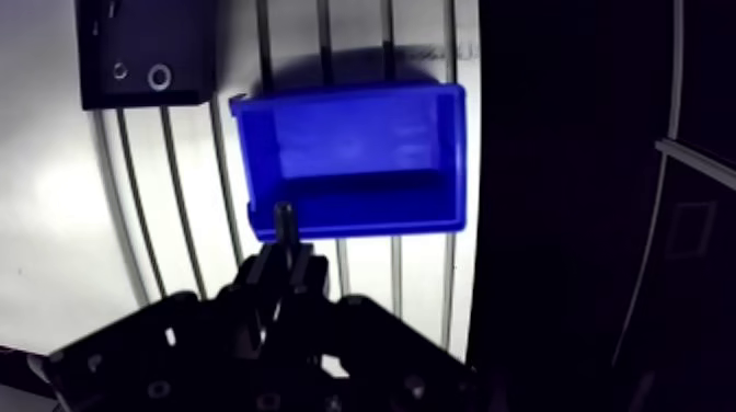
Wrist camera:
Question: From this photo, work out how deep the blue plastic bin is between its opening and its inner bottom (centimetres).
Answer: 7.2 centimetres

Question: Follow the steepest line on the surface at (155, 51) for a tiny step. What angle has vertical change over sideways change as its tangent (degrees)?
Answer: 2 degrees

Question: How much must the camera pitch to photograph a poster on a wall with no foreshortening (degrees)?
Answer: 69 degrees

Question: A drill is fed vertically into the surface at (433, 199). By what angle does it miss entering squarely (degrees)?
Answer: 82 degrees

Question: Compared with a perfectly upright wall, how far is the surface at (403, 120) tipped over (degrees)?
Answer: 89 degrees

